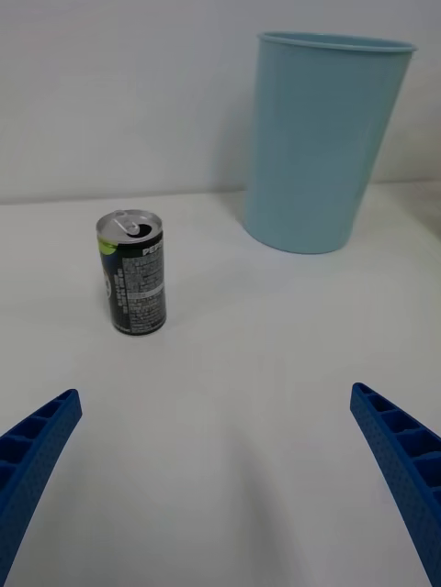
Question: I need the width of the can at pixel (324, 138). Measure in cm.
Answer: 14.6

Question: How long would the can at pixel (324, 138) be if I held it up to a ruler? Measure in cm.
Answer: 26.7

